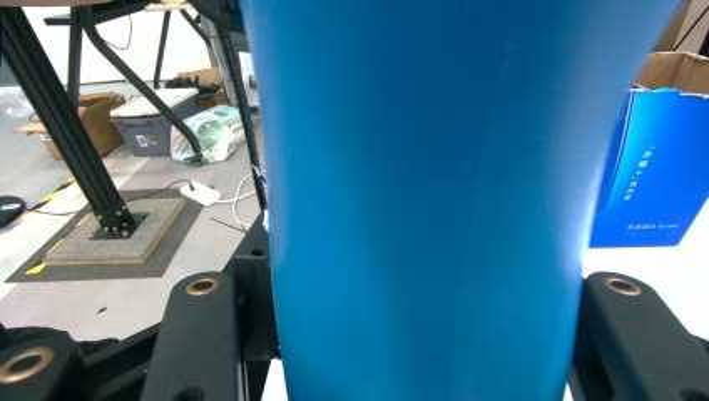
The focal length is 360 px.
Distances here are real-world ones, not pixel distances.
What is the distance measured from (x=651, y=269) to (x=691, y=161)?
0.343 ft

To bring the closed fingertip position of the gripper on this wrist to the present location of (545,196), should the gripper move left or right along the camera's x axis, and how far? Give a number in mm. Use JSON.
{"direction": "right", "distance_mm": 17}

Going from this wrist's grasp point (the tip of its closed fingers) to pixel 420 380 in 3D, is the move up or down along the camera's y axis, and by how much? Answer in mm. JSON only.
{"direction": "down", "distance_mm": 23}

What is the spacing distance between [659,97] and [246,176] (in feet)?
6.196

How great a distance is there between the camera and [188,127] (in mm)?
2080

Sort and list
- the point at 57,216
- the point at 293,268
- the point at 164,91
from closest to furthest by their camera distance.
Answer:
the point at 293,268 → the point at 57,216 → the point at 164,91

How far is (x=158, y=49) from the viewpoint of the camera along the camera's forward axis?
10.465 feet

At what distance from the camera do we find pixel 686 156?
299mm

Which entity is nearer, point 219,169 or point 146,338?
point 146,338

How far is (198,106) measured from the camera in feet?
9.153

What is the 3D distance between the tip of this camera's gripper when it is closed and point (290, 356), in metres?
0.053

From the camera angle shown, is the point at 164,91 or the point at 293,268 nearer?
the point at 293,268

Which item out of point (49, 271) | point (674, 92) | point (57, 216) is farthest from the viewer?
point (57, 216)

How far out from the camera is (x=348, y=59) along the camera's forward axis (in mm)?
42

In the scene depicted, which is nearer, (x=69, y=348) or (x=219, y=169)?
(x=69, y=348)

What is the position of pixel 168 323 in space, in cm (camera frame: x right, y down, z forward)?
(-3.3, 2.2, 6.4)

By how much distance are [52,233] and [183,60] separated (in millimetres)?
2349

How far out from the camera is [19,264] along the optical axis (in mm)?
1466

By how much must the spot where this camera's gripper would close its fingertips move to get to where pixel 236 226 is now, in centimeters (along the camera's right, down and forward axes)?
(-52.3, 10.9, 148.0)

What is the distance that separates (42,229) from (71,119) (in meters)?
0.676

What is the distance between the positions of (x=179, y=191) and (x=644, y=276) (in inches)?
75.51

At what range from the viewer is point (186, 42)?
3.378 metres

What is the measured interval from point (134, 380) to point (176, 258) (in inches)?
60.22

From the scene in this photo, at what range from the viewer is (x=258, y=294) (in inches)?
3.18

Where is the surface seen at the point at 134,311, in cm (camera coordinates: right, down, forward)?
(-73.7, 37.6, 121.2)

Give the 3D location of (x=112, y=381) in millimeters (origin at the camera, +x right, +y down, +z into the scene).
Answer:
(-44, 33, 66)

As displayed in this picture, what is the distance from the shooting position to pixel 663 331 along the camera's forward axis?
6.1cm
